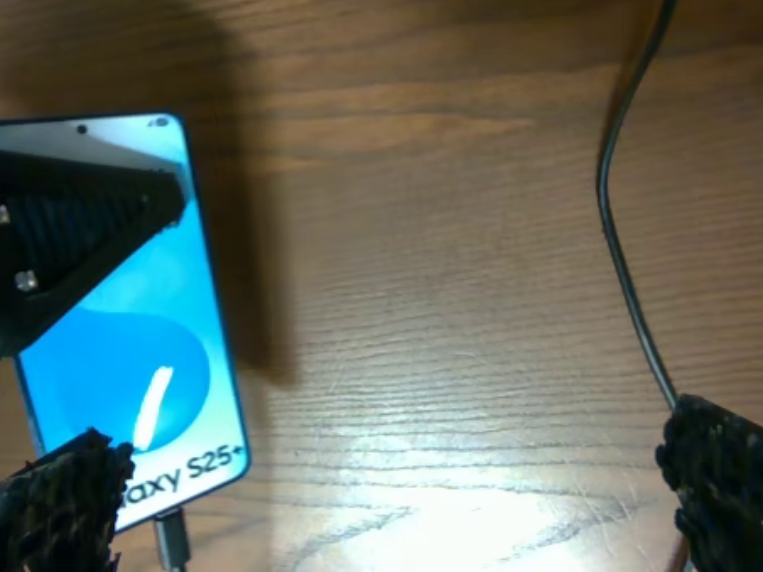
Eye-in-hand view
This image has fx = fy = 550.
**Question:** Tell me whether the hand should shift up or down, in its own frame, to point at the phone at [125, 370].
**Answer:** down

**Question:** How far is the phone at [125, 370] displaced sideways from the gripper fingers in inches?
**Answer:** 3.7 inches to the left

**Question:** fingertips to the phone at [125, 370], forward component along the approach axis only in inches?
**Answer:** 4.1 inches

